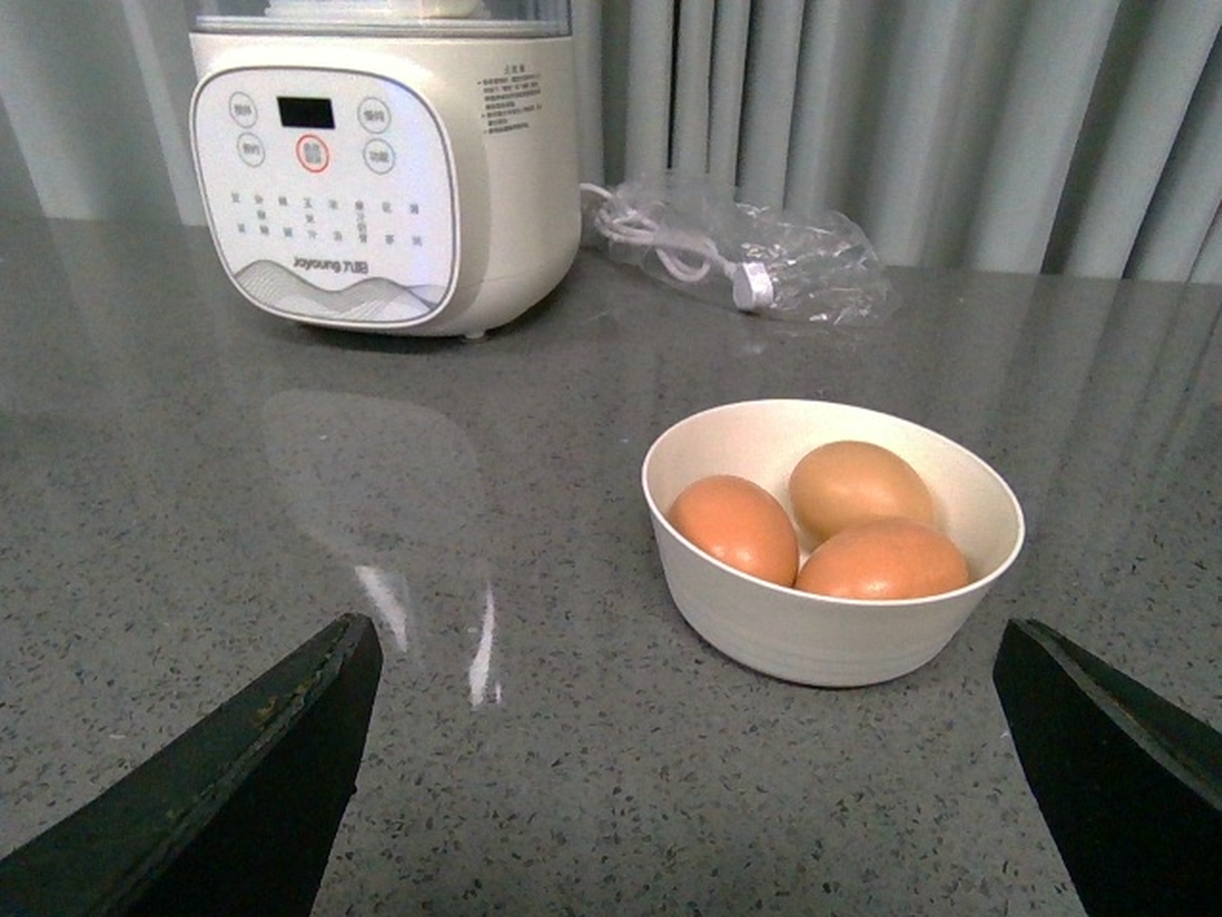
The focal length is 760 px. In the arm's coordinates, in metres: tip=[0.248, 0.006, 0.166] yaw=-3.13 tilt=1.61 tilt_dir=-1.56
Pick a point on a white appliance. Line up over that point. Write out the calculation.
White appliance: at (384, 144)
Where the gripper would land: below the picture
Gap right in the picture ≈ -0.121 m
Gap up in the picture ≈ 0.326 m
Picture right, in the arm's axes = (cos(yaw), sin(yaw)) = (cos(-3.13), sin(-3.13)) = (-1.000, -0.012)
Picture up, in the arm's axes = (-sin(yaw), cos(yaw)) = (0.012, -1.000)
Move = gap right * picture right + gap up * picture up = -0.121 * (-1.000, -0.012) + 0.326 * (0.012, -1.000) = (0.125, -0.325) m
New position = tip + move = (0.248, 0.006) + (0.125, -0.325) = (0.373, -0.319) m
Length of the move = sqrt(0.125^2 + (-0.325)^2) = 0.348 m
Lined up before moving (within 0.02 m)? 0.348 >= 0.02, so no
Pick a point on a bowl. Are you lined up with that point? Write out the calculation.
Bowl: at (791, 635)
Where the gripper would land: below the picture
Gap right in the picture ≈ 0.039 m
Gap up in the picture ≈ 0.086 m
Picture right, in the arm's axes = (cos(yaw), sin(yaw)) = (cos(-3.13), sin(-3.13)) = (-1.000, -0.012)
Picture up, in the arm's axes = (-sin(yaw), cos(yaw)) = (0.012, -1.000)
Move = gap right * picture right + gap up * picture up = 0.039 * (-1.000, -0.012) + 0.086 * (0.012, -1.000) = (-0.038, -0.086) m
New position = tip + move = (0.248, 0.006) + (-0.038, -0.086) = (0.210, -0.080) m
Length of the move = sqrt((-0.038)^2 + (-0.086)^2) = 0.094 m
Lined up (within 0.02 m)? 0.094 >= 0.02, so no
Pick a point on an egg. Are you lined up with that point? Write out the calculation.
Egg: at (722, 514)
Where the gripper would land: below the picture
Gap right in the picture ≈ 0.024 m
Gap up in the picture ≈ 0.126 m
Picture right, in the arm's axes = (cos(yaw), sin(yaw)) = (cos(-3.13), sin(-3.13)) = (-1.000, -0.012)
Picture up, in the arm's axes = (-sin(yaw), cos(yaw)) = (0.012, -1.000)
Move = gap right * picture right + gap up * picture up = 0.024 * (-1.000, -0.012) + 0.126 * (0.012, -1.000) = (-0.022, -0.126) m
New position = tip + move = (0.248, 0.006) + (-0.022, -0.126) = (0.226, -0.120) m
Length of the move = sqrt((-0.022)^2 + (-0.126)^2) = 0.128 m
Lined up (within 0.02 m)? 0.128 >= 0.02, so no
